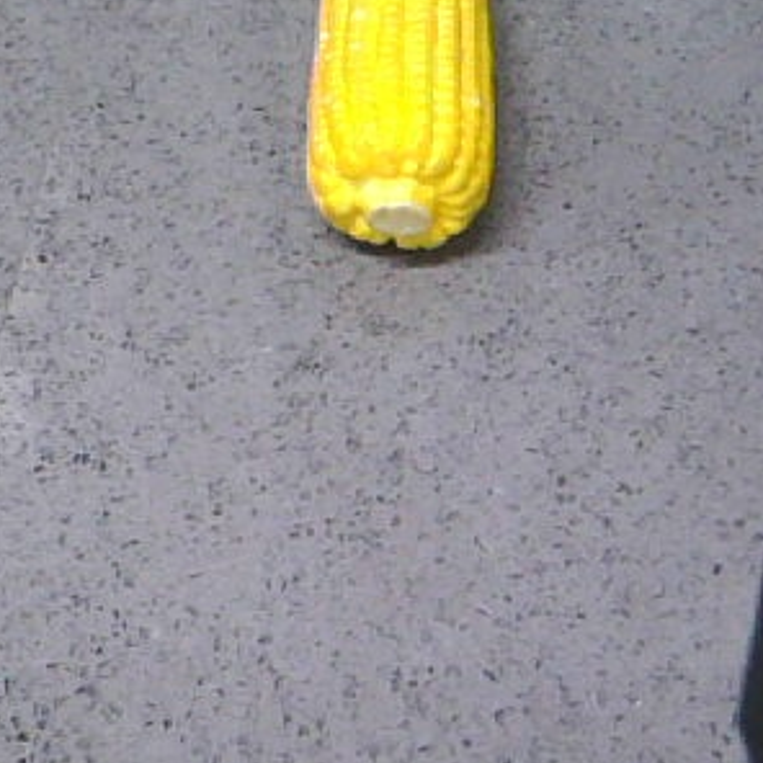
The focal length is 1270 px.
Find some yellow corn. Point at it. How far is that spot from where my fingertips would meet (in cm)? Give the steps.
Where the fingertips would meet: pixel (338, 668), depth ≈ 11.7 cm
Yellow corn: pixel (403, 55), depth ≈ 34.3 cm
Forward = object depth - fingertip depth = 34.3 - 11.7 = 22.6 cm
Right of the fingertips ≈ 2.3 cm
Down from the fingertips ≈ -10.4 cm
Total distance = sqrt(forward^2 + right^2 + down^2) = sqrt(22.6^2 + 2.3^2 + (-10.4)^2) = 25.0 cm
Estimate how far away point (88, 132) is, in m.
0.389
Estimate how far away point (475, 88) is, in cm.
34.4
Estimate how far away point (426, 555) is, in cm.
30.8
